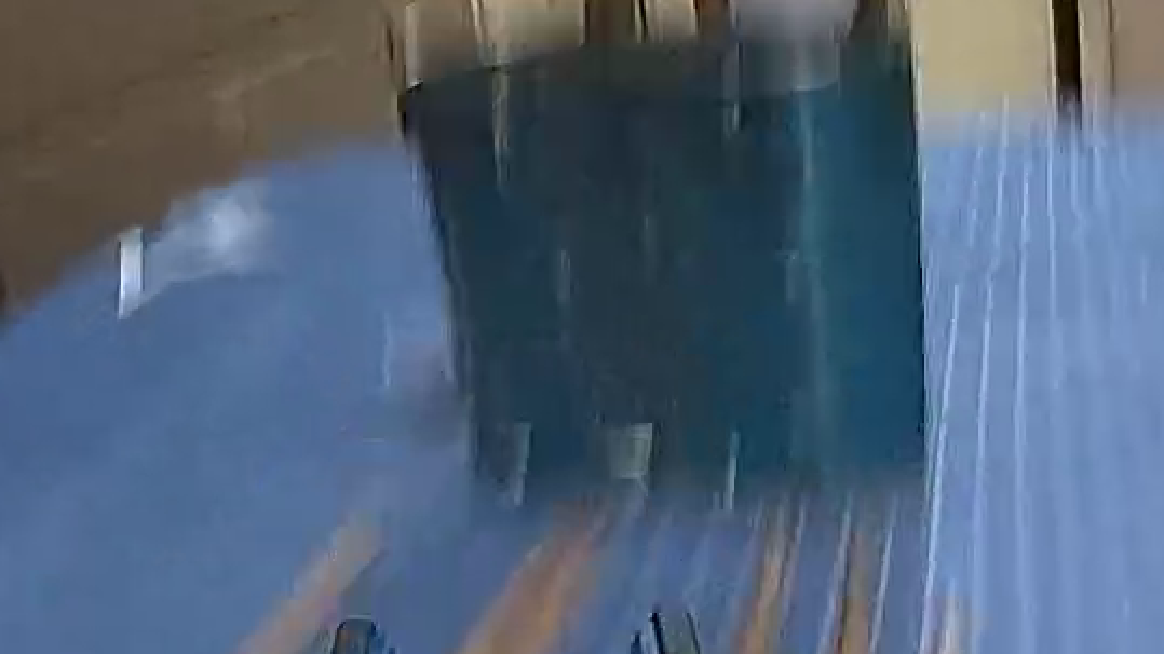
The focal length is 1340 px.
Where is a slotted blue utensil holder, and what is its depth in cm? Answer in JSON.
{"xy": [672, 232], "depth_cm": 35.6}
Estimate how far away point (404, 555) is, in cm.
39.5
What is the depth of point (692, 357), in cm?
36.9
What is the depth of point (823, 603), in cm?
33.5
